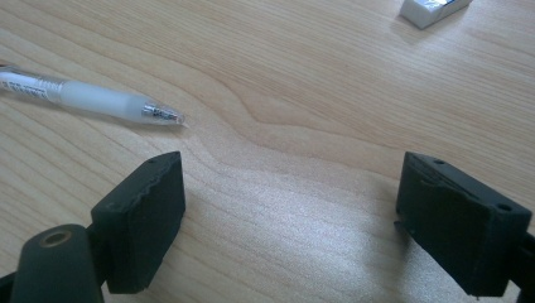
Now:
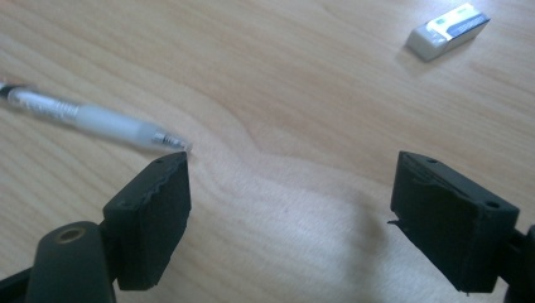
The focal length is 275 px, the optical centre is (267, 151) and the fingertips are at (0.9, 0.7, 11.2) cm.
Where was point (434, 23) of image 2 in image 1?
out of view
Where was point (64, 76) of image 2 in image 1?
[49, 57]
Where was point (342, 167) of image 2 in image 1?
[342, 132]
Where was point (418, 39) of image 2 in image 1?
[411, 8]
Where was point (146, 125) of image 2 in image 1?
[135, 98]
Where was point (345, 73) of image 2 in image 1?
[339, 43]
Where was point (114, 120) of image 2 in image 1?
[100, 95]
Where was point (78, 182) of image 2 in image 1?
[65, 160]
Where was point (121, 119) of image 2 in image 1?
[108, 94]
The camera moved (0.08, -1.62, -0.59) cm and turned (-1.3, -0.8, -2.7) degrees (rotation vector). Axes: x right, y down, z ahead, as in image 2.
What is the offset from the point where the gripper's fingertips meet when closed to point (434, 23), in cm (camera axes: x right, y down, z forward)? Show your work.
Same point in image 1: out of view, so can't triangulate
Depth ~ 15.1 cm
Right of the camera = (x - centre x) * depth / focal length = (434 - 267) * 15.1 / 275 = 9.2 cm
Down from the camera = (y - centre y) * depth / focal length = (23 - 151) * 15.1 / 275 = -7.0 cm
Offset = (right, down, depth) - fingertips = (9.2, -7.0, 15.1) - (0.9, 0.7, 11.2) = (8.3, -7.7, 3.9) cm
Between the fingers? no
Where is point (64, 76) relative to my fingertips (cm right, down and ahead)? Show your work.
Same point in image 1: (49, 57)
Lens distortion: small
Without the rotation = (49, 57) rotated by (1.3, 0.8, 2.7) degrees = (58, 41)
Parallax in y = 41 - 76 = -35 px
Pixels from centre = 41 - 151 = -110 px
Depth = (focal length * move down - pixels from centre * move ahead) / parallax = (275 * (-1.62) - (-110) * (-0.59)) / (-35) = (-445.5 - 64.9) / (-35) = -510.4 / (-35) = 14.6 cm
Right of the camera = (x - centre x) * depth / focal length = (64 - 267) * 14.6 / 275 = -10.8 cm
Down from the camera = (y - centre y) * depth / focal length = (76 - 151) * 14.6 / 275 = -4.0 cm
Offset = (right, down, depth) - fingertips = (-10.8, -4.0, 14.6) - (0.9, 0.7, 11.2) = (-11.7, -4.7, 3.4) cm
Between the fingers? no
